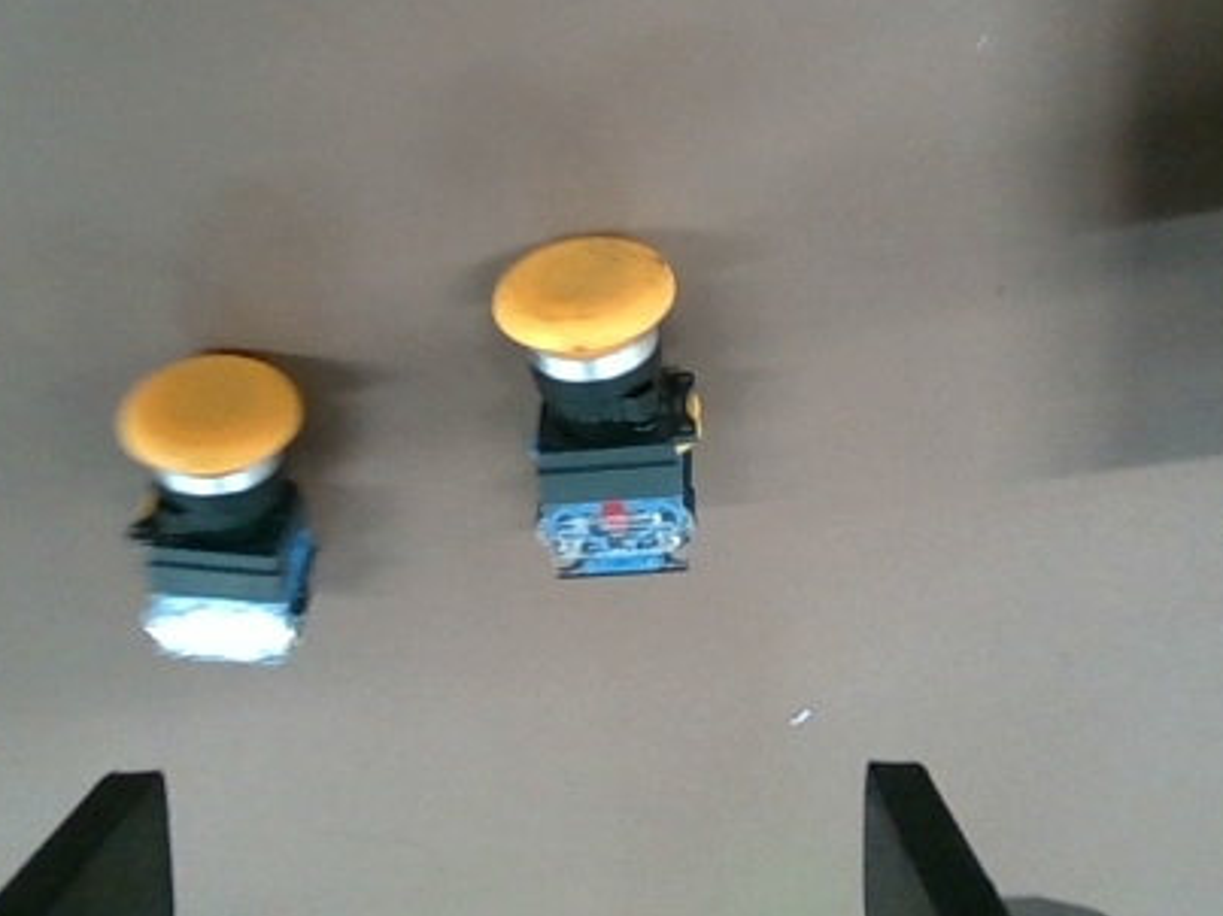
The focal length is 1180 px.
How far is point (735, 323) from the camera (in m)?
0.28
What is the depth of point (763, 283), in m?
0.27
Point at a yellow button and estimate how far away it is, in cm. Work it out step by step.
Position in the image: (213, 410)
Edge pixels: (119, 417), (301, 417)
Apparent size = 301 − 119 = 182 px
True size ≈ 4.0 cm
Distance from the camera = focal length × true size ÷ apparent size = 1180 × 4.0 ÷ 182 = 25.9 cm
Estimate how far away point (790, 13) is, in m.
0.24
